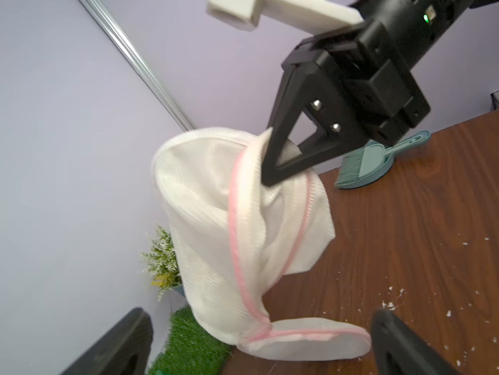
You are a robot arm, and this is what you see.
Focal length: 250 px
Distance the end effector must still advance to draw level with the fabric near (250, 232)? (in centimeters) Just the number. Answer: 6
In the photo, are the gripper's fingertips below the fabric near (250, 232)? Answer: yes
